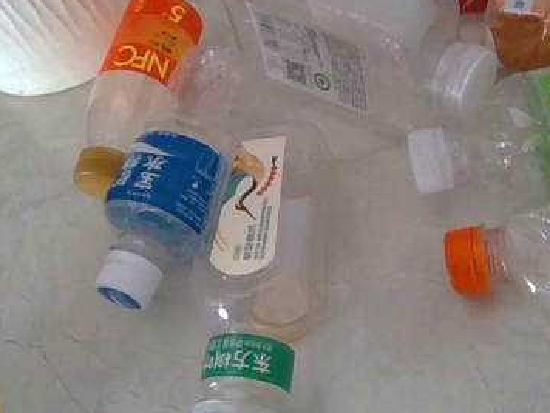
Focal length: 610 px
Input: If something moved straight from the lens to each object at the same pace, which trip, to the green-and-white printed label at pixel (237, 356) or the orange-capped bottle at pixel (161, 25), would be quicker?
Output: The green-and-white printed label
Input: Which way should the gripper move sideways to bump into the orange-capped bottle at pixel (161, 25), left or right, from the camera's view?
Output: Left
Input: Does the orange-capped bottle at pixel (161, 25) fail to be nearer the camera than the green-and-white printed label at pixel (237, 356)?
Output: Yes
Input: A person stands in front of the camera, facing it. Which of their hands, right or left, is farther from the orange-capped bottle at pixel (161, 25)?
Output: Left
